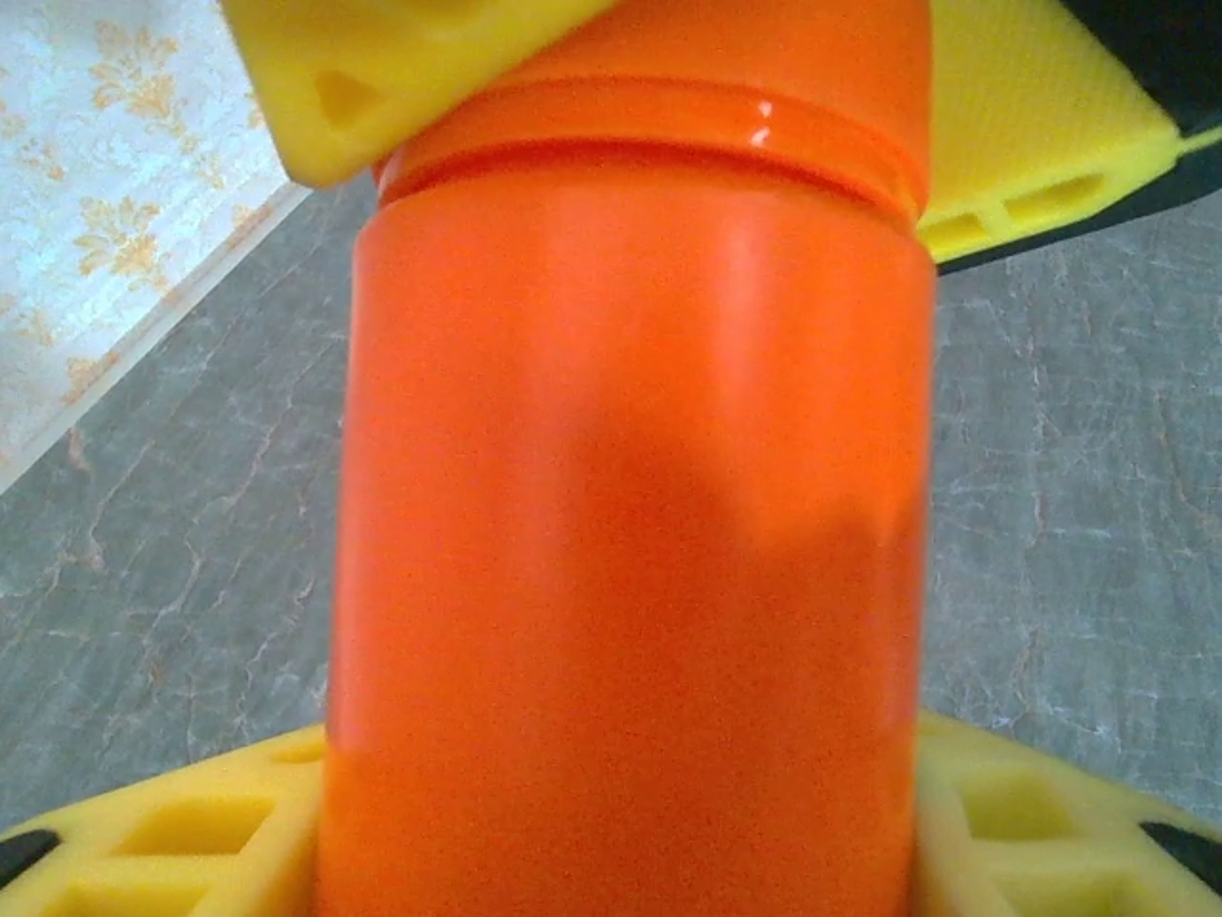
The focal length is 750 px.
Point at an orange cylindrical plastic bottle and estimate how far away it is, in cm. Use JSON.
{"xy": [638, 421], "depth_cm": 5.1}
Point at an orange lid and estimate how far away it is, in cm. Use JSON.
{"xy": [812, 86], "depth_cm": 5.2}
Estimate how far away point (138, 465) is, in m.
0.40
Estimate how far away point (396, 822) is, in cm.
5.6
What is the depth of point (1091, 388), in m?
0.33
